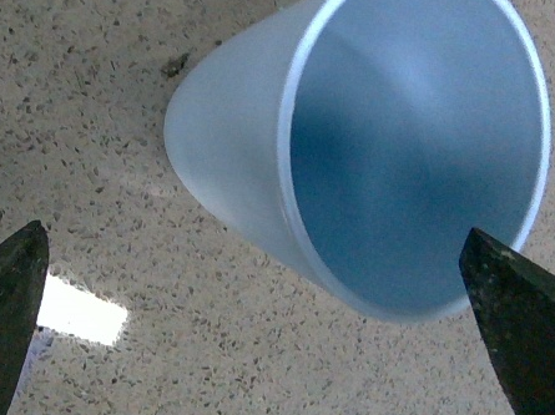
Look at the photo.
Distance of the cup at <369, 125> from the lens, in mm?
167

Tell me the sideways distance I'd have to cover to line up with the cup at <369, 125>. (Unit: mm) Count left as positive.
-46

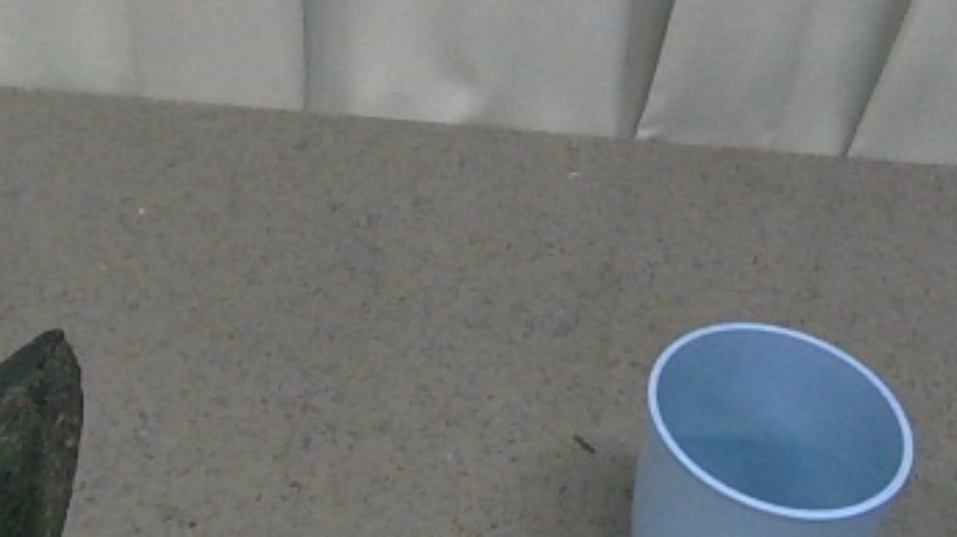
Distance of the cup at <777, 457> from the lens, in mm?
388

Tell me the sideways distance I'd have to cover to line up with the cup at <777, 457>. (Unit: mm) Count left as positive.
-112

